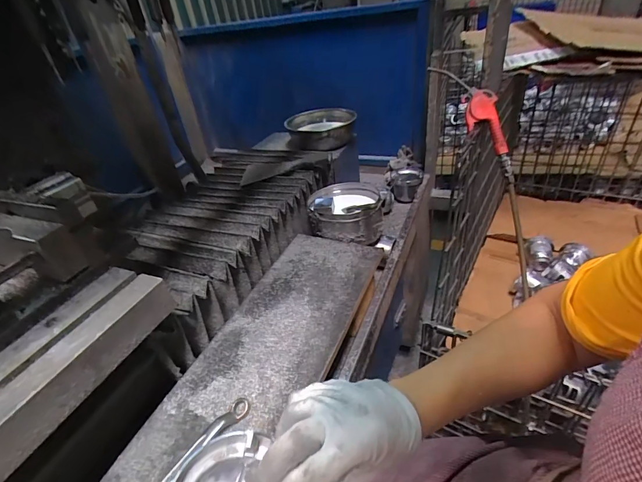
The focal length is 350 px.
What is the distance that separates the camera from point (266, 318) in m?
0.556

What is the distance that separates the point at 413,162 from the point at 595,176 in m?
0.844

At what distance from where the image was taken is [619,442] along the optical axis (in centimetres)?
20.3

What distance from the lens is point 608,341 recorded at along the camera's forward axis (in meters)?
0.284

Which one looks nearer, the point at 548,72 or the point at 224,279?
the point at 224,279

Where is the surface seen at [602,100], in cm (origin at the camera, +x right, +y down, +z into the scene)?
(102.5, -51.2, 128.5)

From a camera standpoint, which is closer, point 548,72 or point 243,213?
point 243,213

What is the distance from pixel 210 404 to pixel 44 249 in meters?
0.259

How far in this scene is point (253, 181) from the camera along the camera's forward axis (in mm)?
765

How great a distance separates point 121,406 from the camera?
0.433 m

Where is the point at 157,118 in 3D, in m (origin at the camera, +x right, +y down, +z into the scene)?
(-0.440, -0.330, 0.949)

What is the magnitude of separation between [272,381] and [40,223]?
0.326 metres

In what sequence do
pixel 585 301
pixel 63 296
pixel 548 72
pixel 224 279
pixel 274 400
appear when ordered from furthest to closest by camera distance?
pixel 548 72
pixel 224 279
pixel 274 400
pixel 63 296
pixel 585 301

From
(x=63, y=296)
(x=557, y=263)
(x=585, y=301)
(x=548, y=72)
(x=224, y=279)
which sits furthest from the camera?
(x=557, y=263)

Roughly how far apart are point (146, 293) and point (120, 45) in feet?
2.340

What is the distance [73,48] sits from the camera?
2.638ft

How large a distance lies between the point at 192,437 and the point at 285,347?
0.511 feet

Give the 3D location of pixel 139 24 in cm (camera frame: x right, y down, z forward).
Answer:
(-28.4, -33.8, 55.0)

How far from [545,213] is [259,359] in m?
1.218

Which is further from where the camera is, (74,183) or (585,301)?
(74,183)

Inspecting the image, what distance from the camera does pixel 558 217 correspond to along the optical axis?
4.086 feet

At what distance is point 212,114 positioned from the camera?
130.9 cm

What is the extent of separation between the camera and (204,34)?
104.0cm
